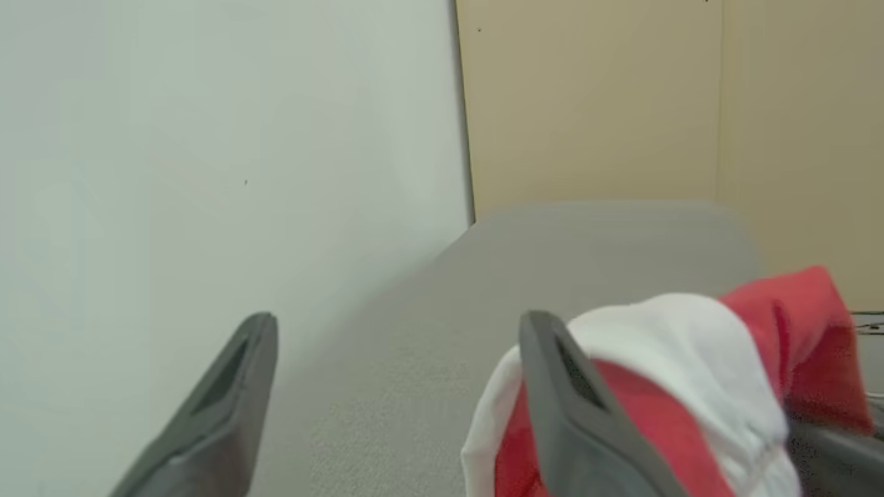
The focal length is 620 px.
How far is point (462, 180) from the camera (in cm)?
147.6
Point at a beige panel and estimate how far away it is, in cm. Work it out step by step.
Position in the image: (715, 25)
Edge pixels: (458, 25), (722, 25)
Apparent size = 722 − 458 = 264 px
Physical size ≈ 50.9 cm
Distance = focal length × physical size / apparent size = 620 × 50.9 / 264 = 119.5 cm
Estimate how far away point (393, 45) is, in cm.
115.7
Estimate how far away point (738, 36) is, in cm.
116.3
